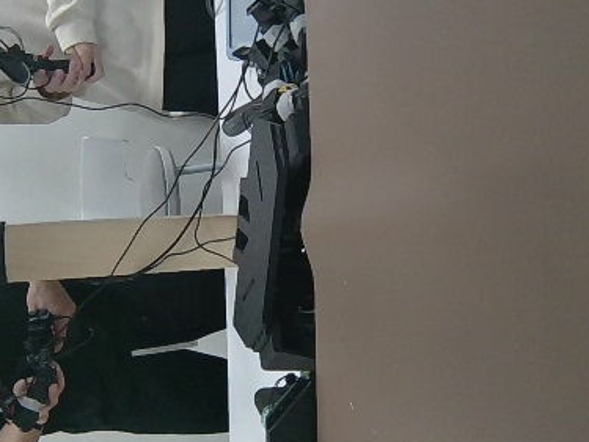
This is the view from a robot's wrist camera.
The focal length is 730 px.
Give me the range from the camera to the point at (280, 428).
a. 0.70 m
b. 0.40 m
a
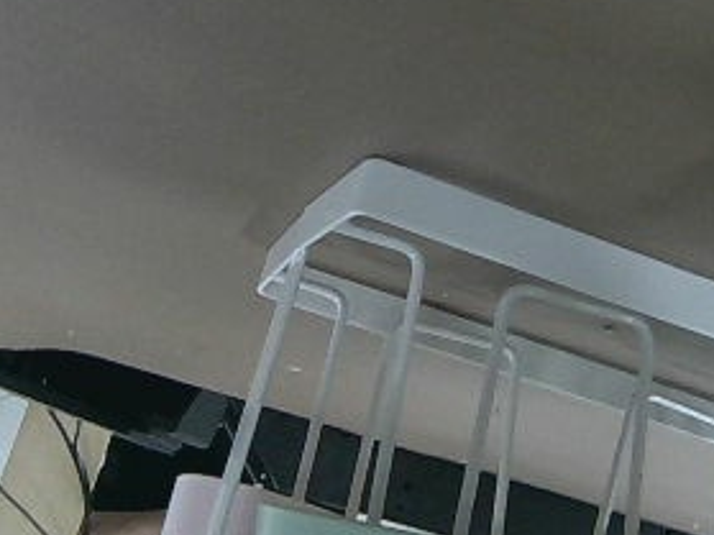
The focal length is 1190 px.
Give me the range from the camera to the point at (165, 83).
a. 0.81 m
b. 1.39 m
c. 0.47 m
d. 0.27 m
d
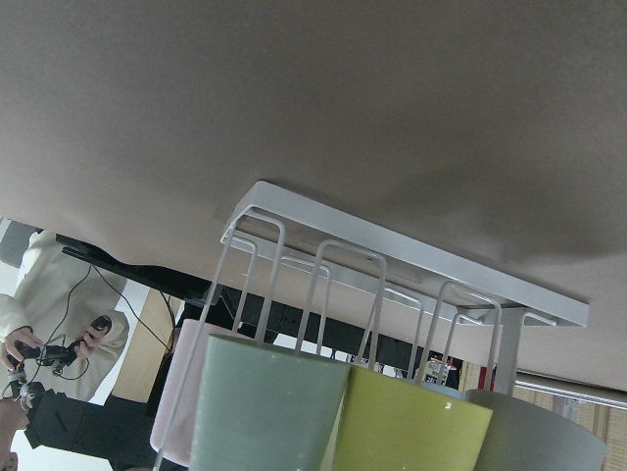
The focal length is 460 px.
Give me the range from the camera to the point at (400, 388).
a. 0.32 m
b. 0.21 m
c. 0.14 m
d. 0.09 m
b
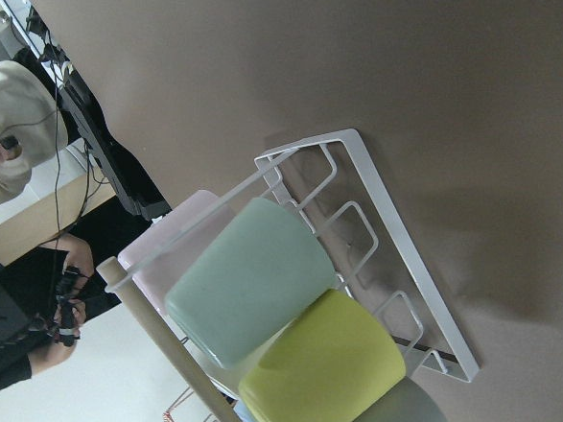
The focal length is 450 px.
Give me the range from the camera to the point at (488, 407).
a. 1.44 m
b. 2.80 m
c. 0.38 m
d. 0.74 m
c
